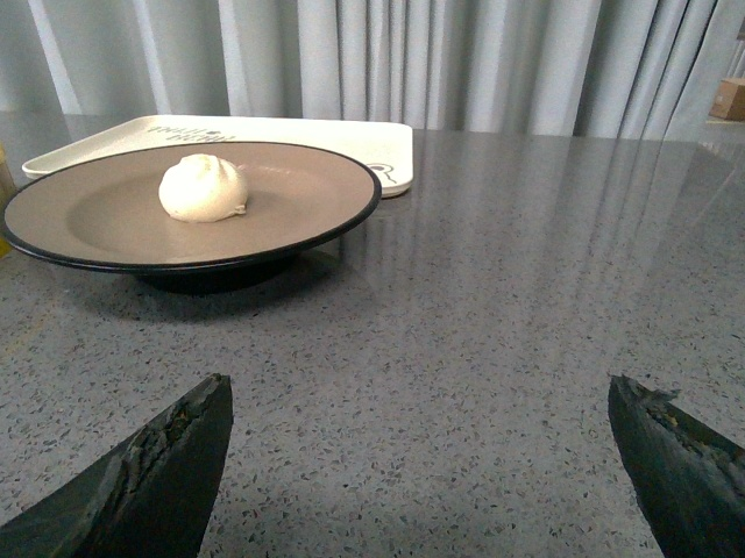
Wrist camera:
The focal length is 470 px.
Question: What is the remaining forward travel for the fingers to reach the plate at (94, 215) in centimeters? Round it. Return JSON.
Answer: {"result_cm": 20}

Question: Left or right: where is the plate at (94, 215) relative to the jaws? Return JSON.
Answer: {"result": "left"}

